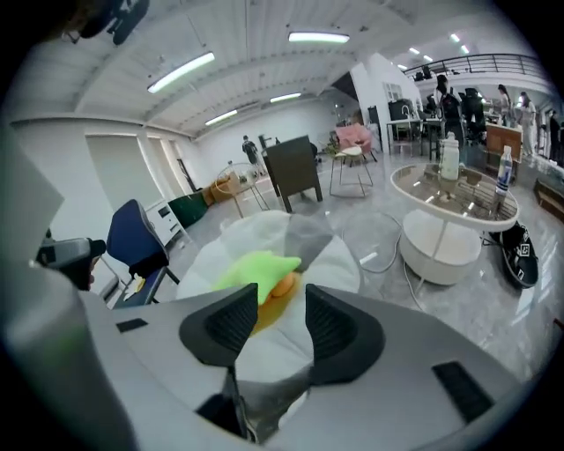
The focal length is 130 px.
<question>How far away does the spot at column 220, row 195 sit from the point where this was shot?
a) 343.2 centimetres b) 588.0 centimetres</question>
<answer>a</answer>
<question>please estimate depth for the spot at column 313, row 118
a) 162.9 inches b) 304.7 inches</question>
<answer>a</answer>
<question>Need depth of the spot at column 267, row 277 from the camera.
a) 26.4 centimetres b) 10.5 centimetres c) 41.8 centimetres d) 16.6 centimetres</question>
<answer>c</answer>
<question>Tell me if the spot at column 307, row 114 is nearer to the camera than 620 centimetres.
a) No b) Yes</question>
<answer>b</answer>
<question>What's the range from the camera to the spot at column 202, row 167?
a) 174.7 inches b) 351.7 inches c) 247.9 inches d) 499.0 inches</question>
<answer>a</answer>
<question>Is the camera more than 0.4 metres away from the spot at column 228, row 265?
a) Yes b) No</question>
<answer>a</answer>
